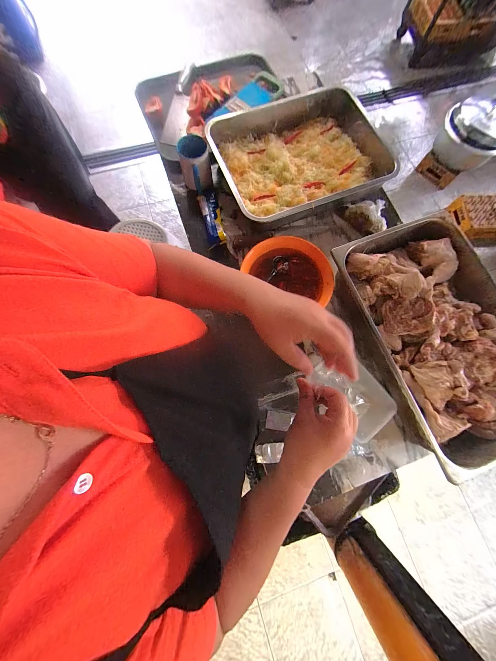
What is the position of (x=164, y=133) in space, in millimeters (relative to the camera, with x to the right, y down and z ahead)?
(-259, -611, 713)

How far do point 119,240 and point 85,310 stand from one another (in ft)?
0.448

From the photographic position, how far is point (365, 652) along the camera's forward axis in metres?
1.132

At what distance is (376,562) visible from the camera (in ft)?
1.933

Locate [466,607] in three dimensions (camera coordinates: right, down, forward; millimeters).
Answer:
(1128, 1431, 1188)

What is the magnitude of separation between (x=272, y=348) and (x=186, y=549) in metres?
0.196

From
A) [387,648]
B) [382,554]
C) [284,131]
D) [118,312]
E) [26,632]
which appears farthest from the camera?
[284,131]

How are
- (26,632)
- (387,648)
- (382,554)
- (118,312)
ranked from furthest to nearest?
(382,554), (387,648), (118,312), (26,632)

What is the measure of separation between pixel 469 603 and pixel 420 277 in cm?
187.2

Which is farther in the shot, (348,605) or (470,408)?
(348,605)

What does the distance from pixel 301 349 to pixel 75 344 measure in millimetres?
210

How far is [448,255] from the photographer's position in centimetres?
55.3

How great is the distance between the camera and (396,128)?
6.568 feet

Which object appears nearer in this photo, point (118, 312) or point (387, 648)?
point (118, 312)

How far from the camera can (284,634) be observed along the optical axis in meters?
1.137

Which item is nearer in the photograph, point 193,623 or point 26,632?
point 26,632

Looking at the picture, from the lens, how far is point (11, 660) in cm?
11.0

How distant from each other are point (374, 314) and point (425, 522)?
4.737 feet

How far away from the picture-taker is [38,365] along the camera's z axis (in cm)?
13.1

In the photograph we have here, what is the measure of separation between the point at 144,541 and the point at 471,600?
2.064 m

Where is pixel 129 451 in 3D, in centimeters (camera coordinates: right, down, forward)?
(-9.2, 9.5, 17.9)

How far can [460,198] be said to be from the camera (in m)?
1.700

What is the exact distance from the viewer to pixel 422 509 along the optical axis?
1.281 metres
